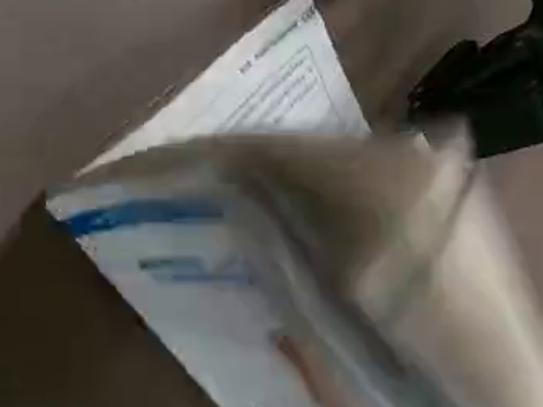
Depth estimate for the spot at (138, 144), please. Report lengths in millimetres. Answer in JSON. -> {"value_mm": 245}
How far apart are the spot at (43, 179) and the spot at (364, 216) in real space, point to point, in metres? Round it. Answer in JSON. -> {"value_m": 0.13}
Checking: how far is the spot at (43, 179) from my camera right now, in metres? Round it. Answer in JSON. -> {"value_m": 0.23}
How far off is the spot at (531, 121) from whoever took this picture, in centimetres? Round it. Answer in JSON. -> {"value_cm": 31}
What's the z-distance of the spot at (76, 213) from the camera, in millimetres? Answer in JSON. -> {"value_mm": 229}
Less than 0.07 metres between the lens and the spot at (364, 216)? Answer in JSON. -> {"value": false}
